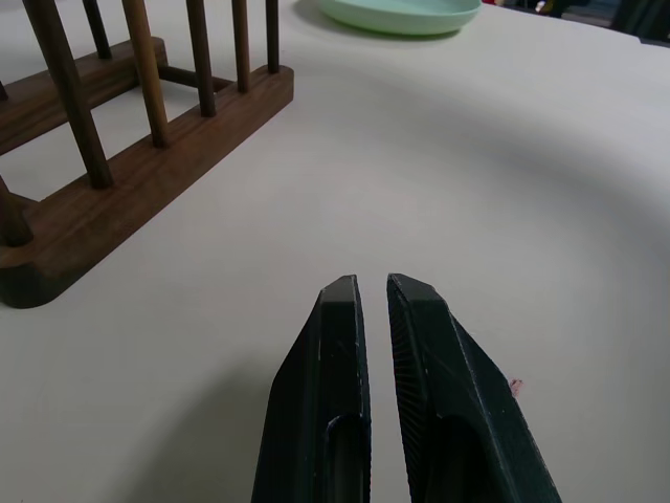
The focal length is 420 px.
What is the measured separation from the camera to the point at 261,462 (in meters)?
0.057

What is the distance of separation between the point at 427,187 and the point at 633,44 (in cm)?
46.4

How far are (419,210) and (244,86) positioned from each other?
128 millimetres

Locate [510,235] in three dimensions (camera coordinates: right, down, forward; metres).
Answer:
(0.085, -0.009, 0.200)

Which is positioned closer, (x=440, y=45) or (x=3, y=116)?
(x=3, y=116)

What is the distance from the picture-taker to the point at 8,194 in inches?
5.47

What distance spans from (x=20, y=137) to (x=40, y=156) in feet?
0.059

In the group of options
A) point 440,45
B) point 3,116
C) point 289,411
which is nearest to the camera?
point 289,411

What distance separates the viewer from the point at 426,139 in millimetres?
263

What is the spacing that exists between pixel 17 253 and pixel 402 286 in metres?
0.138

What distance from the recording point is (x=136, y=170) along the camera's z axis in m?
0.183

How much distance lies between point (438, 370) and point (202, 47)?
0.636ft

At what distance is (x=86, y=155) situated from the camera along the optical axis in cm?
16.2

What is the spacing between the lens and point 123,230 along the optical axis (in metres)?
0.176

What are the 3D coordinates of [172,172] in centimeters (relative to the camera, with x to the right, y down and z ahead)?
(-7.8, -3.9, 19.6)

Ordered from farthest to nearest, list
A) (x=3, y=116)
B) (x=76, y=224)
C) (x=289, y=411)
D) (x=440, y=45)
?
(x=440, y=45), (x=3, y=116), (x=76, y=224), (x=289, y=411)

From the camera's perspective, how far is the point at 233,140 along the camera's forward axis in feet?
0.782

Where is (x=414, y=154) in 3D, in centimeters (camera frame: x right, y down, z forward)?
(4.8, -6.0, 24.9)

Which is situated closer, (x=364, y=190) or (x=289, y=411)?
(x=289, y=411)

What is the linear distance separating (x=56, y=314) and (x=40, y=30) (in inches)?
3.83

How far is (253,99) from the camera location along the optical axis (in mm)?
247

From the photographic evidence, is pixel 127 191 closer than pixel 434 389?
No

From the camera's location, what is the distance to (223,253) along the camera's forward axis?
0.180 m
